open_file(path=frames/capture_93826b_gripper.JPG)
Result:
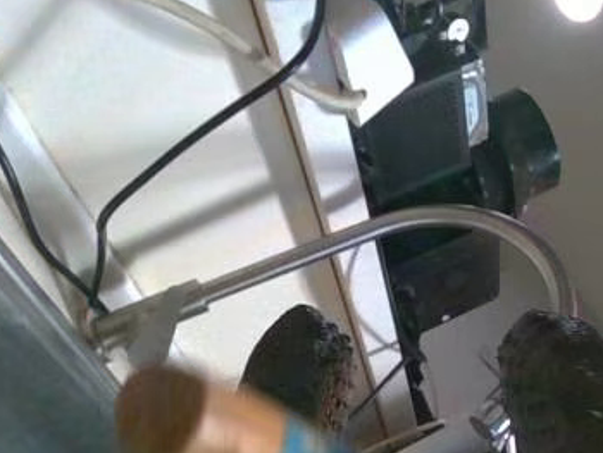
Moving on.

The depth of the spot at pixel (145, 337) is 48.2 centimeters.
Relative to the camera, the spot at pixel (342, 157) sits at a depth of 52.3 centimeters.
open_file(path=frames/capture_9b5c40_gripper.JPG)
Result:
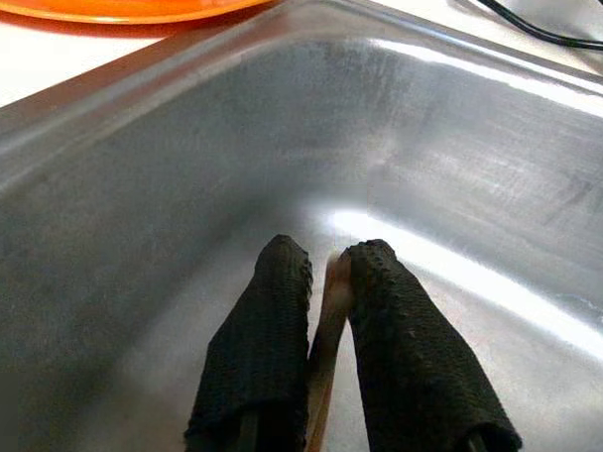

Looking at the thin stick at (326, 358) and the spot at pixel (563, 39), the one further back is the spot at pixel (563, 39).
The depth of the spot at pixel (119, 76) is 18.2 centimeters.
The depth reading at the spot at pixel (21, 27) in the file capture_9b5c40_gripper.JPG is 19.9 centimeters.
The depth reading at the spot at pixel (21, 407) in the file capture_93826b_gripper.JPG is 46.4 centimeters.
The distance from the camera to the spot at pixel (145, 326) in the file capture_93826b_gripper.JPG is 48.4 centimeters.
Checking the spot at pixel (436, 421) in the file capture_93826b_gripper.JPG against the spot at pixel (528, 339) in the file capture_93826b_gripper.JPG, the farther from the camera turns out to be the spot at pixel (436, 421) in the file capture_93826b_gripper.JPG.
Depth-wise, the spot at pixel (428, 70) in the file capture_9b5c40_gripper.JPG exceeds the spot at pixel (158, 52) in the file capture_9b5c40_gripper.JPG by 6.0 centimeters.
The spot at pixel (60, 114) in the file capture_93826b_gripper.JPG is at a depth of 46.9 centimeters.
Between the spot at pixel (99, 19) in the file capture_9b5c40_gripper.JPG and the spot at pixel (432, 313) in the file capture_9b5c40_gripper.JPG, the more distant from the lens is the spot at pixel (99, 19) in the file capture_9b5c40_gripper.JPG.
